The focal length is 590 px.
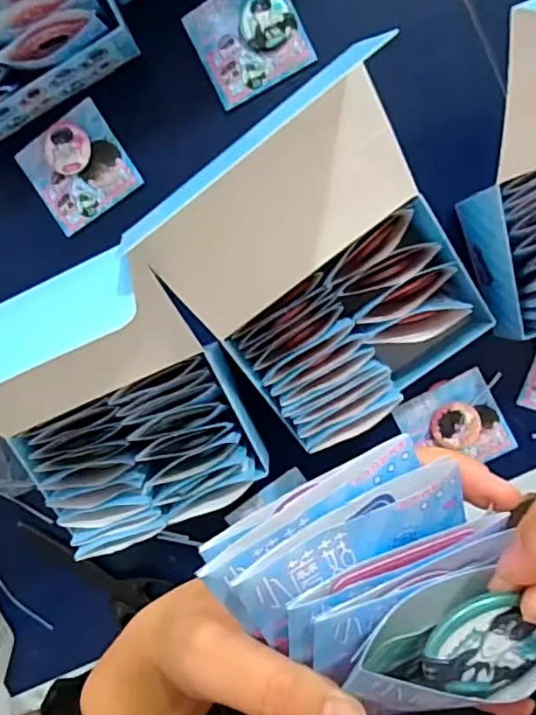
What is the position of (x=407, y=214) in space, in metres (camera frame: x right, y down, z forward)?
(0.082, -0.083, 0.362)

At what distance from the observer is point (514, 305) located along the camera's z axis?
0.381 m

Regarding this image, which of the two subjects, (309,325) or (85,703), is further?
(309,325)

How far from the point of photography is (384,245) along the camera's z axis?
0.367 m

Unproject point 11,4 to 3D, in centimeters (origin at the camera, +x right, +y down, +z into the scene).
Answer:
(-15.2, -20.7, 35.8)

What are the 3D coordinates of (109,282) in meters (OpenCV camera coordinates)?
(-0.073, -0.034, 0.274)

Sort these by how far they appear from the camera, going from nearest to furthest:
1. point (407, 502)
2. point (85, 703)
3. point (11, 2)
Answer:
point (407, 502), point (85, 703), point (11, 2)

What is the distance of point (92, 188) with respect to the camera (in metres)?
0.427

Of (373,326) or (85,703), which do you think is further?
(373,326)

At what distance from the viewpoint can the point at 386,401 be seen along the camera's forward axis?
37.9 cm

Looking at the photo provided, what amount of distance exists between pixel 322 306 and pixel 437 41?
0.697 feet

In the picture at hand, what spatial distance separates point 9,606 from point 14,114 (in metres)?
0.379

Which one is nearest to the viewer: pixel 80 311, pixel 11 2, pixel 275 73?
pixel 80 311

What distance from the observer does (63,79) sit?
0.392 m

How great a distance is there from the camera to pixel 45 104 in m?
0.406

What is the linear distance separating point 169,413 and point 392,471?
0.808 feet

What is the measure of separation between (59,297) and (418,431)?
0.902 feet

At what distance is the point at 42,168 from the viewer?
425mm

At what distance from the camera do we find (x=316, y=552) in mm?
154

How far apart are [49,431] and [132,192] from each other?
0.582 feet

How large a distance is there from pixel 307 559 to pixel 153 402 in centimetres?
24.9

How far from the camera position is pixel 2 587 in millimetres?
473

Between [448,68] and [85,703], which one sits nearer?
[85,703]
